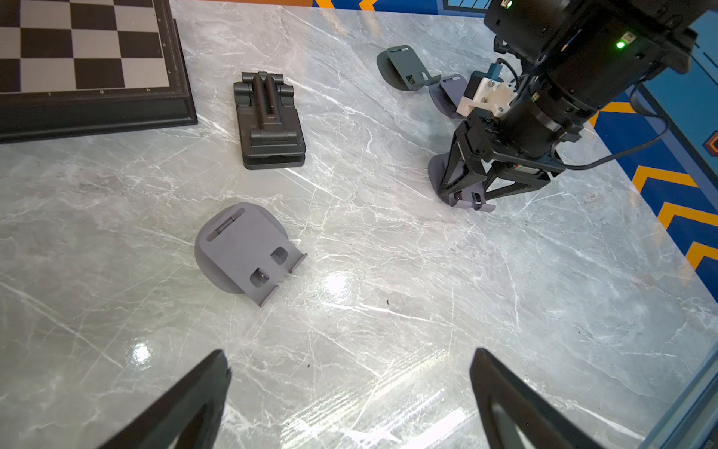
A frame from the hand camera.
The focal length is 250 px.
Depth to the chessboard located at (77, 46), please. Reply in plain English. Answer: Along the camera's viewing axis, the chessboard located at (77, 46) is 236 millimeters out.
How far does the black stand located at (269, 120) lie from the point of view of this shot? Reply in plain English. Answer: The black stand located at (269, 120) appears at a camera distance of 272 millimeters.
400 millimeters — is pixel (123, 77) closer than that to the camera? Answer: yes
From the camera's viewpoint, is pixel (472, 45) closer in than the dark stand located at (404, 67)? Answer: no
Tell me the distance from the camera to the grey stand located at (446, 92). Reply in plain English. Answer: Along the camera's viewing axis, the grey stand located at (446, 92) is 401 millimeters out.
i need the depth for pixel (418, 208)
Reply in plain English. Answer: Along the camera's viewing axis, pixel (418, 208) is 327 millimeters out.
